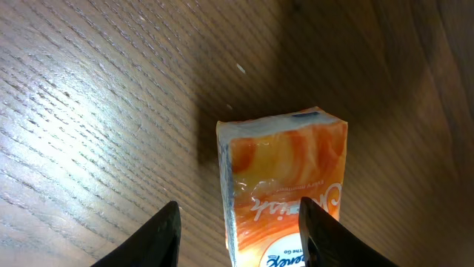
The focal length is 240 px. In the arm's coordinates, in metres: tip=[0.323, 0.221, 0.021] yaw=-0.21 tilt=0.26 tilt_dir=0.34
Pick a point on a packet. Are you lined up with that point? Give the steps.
Packet: pixel (282, 151)
Where the gripper would land: (233, 218)
Gap right in the picture ≈ 0.019 m
Gap up in the picture ≈ 0.027 m
Picture right, in the arm's axes = (cos(yaw), sin(yaw)) = (cos(-0.21), sin(-0.21)) = (0.978, -0.208)
Picture up, in the arm's axes = (-sin(yaw), cos(yaw)) = (0.208, 0.978)
Move = gap right · picture right + gap up · picture up = 0.019 · (0.978, -0.208) + 0.027 · (0.208, 0.978) = (0.024, 0.022) m
Target = tip + move = (0.323, 0.221) + (0.024, 0.022) = (0.347, 0.243) m
Distance to move = √(0.024² + 0.022²) = 0.033 m
Lined up (within 0.02 m)? 0.033 ≥ 0.02, so no
